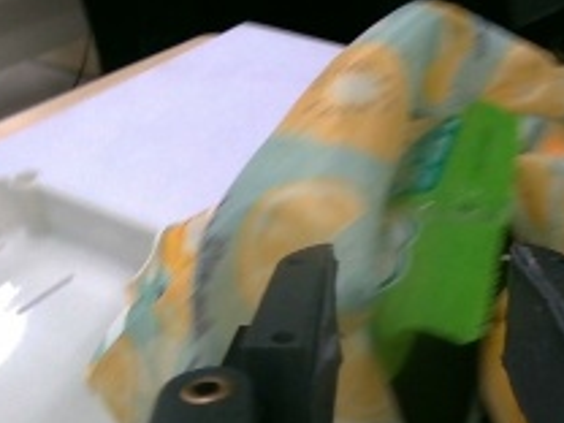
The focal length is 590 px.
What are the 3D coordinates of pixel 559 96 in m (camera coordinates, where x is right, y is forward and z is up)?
(0.122, 0.248, 0.051)

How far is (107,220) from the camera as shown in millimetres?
332

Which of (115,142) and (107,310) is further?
(115,142)

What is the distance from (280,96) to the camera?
523 millimetres

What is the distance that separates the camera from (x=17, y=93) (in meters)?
2.149

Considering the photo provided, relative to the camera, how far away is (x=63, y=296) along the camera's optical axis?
12.79 inches

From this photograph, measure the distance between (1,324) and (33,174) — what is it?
8.9cm

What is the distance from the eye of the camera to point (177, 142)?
461 mm

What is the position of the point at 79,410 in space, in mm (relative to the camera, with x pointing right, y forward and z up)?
(-87, 265, -87)

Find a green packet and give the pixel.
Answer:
[456,234]

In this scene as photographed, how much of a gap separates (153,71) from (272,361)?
531 mm

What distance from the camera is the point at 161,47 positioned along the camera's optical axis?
5.261 feet

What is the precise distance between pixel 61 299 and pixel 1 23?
63.81 inches

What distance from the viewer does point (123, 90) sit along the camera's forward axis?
0.538 m

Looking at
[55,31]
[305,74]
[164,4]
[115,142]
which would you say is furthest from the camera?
[55,31]

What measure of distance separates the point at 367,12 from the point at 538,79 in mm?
1145

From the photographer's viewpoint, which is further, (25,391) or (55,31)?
(55,31)

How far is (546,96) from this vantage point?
0.247m
